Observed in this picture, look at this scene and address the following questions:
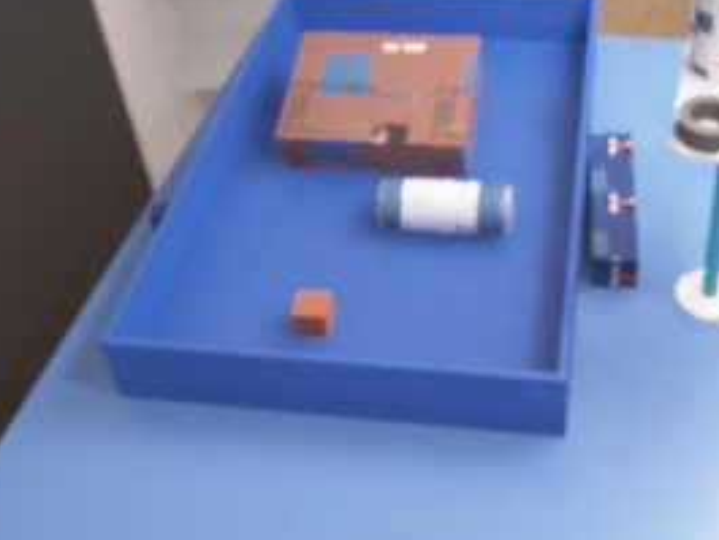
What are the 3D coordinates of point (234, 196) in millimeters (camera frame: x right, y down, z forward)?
(-136, -81, 1174)

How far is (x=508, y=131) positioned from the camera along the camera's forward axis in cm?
119.9

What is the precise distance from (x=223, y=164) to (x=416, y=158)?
0.700 ft

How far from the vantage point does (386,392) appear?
2.999 feet

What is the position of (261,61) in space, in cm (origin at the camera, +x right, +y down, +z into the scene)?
(-11.7, -25.0, 126.9)

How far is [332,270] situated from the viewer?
1.08m

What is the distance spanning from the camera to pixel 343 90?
1.17m

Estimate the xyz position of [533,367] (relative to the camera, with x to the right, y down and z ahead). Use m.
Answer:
(0.155, 0.087, 0.960)

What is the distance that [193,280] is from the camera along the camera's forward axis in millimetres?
1090

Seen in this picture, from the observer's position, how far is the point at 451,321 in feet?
3.31

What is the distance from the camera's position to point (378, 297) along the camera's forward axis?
1.04 metres

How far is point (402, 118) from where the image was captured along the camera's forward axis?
44.72 inches

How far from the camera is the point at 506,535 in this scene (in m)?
0.85
